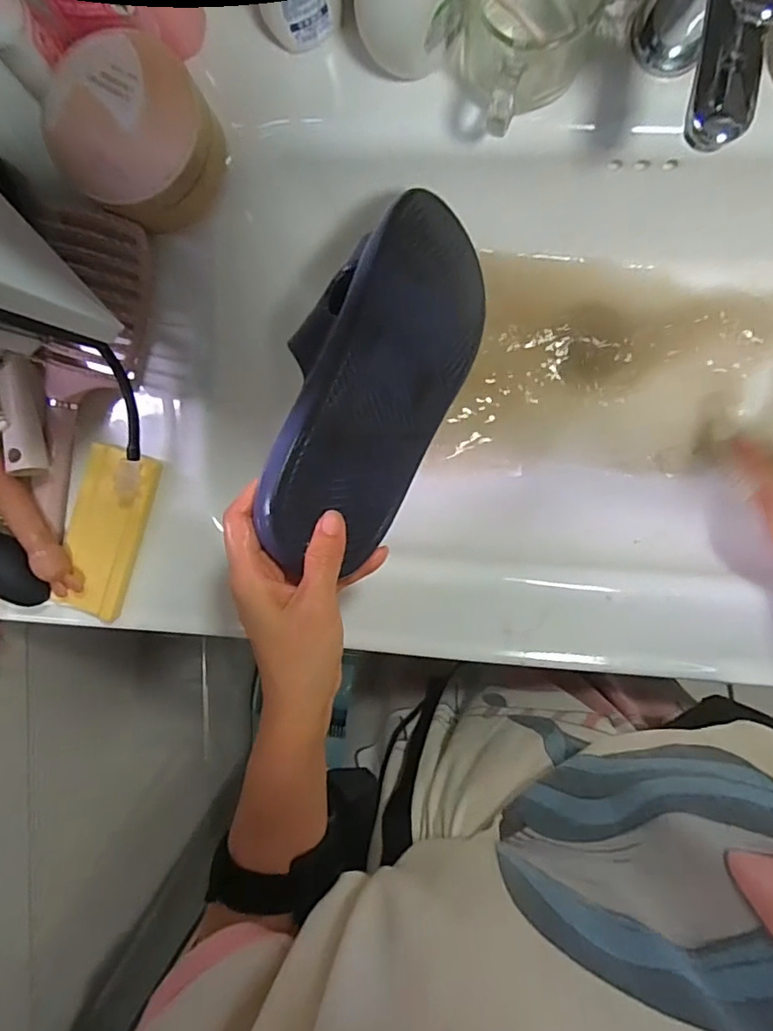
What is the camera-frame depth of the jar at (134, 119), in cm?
37.9
